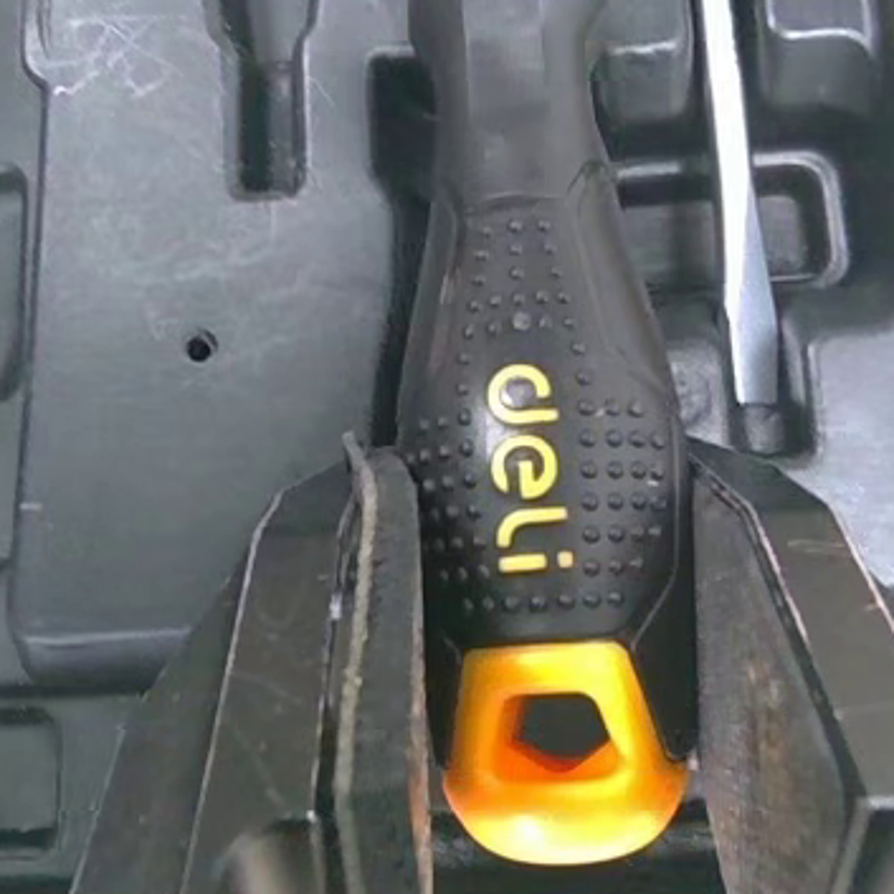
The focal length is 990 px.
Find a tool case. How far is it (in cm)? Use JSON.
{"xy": [54, 396], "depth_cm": 11.1}
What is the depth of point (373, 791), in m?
0.055
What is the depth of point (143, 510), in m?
0.110
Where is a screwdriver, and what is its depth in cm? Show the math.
Pixel: (540, 429)
Edge pixels: (412, 324), (646, 296)
Size in pixels = √((646 - 412)² + (324 - 296)²) = 236 px
Physical size ≈ 2.1 cm
Distance = focal length × physical size / size in pixels = 990 × 2.1 / 236 = 8.8 cm
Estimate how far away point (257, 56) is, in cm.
12.1
